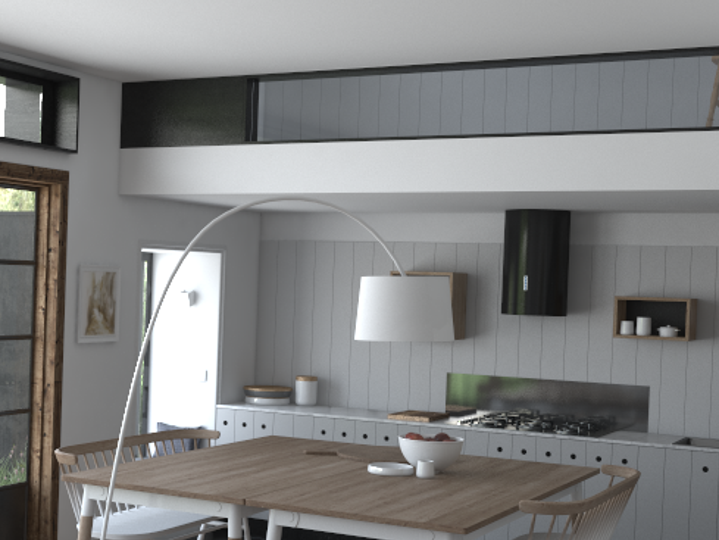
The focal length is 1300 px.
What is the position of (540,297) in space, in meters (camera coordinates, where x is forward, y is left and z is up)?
(8.46, -1.13, -0.18)

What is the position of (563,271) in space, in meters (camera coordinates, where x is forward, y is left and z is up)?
(8.54, -1.28, -0.01)

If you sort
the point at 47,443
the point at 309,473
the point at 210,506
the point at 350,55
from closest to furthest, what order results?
1. the point at 210,506
2. the point at 309,473
3. the point at 350,55
4. the point at 47,443

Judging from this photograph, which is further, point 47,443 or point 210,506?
point 47,443

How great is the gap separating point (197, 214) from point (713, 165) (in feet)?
11.9

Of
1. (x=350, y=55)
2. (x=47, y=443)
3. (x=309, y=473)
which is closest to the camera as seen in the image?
(x=309, y=473)

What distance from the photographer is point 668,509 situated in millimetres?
7948

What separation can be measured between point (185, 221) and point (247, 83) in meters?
1.43

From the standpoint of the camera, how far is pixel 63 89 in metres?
7.51

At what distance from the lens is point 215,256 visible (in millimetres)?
9223

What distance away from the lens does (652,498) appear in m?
7.99

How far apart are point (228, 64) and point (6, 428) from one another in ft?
7.95

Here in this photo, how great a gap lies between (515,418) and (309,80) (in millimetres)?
2829

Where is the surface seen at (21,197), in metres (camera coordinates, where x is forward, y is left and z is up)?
(7.32, 1.95, 0.42)

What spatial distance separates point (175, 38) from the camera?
21.4 ft

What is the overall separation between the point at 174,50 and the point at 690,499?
3.98m

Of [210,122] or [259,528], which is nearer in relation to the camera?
[210,122]

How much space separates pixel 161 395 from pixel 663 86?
171 inches

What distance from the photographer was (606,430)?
8.57 metres

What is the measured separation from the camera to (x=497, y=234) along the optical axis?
9.01 m

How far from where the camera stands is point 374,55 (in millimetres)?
6936

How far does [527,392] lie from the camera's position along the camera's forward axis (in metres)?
8.89

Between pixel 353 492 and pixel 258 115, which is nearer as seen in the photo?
pixel 353 492
